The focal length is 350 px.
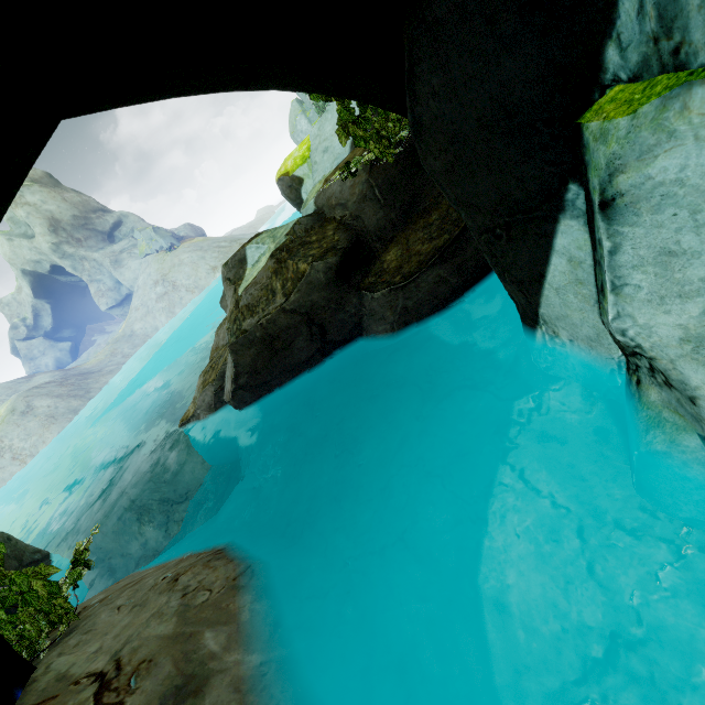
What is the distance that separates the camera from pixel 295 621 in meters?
3.04

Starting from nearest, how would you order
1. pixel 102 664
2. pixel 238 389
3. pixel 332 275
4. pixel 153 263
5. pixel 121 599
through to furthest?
pixel 102 664 < pixel 121 599 < pixel 332 275 < pixel 238 389 < pixel 153 263

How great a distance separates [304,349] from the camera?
19.2 ft

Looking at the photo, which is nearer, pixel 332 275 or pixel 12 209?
pixel 332 275

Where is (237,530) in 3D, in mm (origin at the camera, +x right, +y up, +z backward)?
(-1541, -2381, -4719)

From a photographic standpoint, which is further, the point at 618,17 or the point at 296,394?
the point at 296,394

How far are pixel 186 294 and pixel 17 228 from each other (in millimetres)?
32607

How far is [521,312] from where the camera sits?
11.1 ft

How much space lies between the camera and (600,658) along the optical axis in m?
2.24

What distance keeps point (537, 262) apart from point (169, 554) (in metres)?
5.91

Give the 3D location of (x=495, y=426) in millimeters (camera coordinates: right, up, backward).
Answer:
(1418, -739, -3504)

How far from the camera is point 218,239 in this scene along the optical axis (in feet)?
174

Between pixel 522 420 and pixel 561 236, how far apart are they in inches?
71.3

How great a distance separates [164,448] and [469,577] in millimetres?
27796

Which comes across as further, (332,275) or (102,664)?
(332,275)

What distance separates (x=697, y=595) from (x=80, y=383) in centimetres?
4362

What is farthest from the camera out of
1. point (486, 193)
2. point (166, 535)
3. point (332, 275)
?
point (166, 535)

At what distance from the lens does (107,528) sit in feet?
73.6

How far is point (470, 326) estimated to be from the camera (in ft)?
15.9

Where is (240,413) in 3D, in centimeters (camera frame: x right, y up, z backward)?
(-236, -129, -743)

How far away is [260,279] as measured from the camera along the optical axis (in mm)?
6039

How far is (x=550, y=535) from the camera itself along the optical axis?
8.84 ft

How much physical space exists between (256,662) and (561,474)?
288cm
